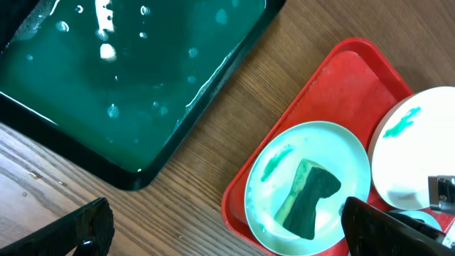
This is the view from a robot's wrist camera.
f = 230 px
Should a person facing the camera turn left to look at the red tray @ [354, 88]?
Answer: yes
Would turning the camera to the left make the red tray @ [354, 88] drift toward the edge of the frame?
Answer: yes
